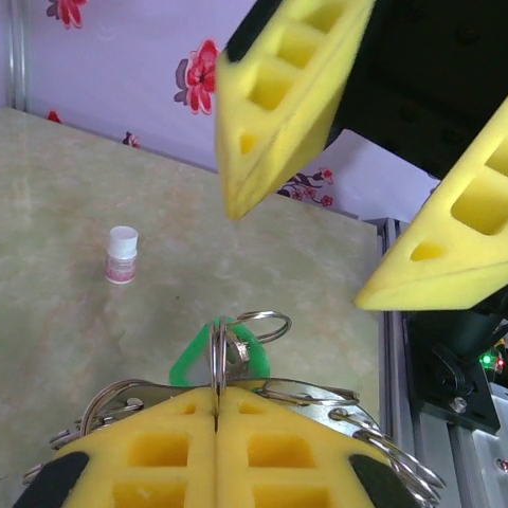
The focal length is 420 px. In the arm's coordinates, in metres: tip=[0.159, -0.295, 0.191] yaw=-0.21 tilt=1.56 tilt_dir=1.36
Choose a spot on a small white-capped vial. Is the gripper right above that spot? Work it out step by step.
Small white-capped vial: pixel (122, 255)
Going straight down, the gripper lands: below the image
Gap right in the image ~ -0.066 m
Gap up in the image ~ 0.265 m
Image right, in the arm's axes = (cos(yaw), sin(yaw)) = (cos(-0.21), sin(-0.21)) = (0.978, -0.208)
Image up, in the arm's axes = (-sin(yaw), cos(yaw)) = (0.208, 0.978)
Move = gap right * image right + gap up * image up = -0.066 * (0.978, -0.208) + 0.265 * (0.208, 0.978) = (-0.009, 0.273) m
Target = tip + move = (0.159, -0.295) + (-0.009, 0.273) = (0.150, -0.022) m
Distance to move = sqrt((-0.009)**2 + 0.273**2) = 0.273 m
Lined up (within 0.02 m)? 0.273 >= 0.02, so no
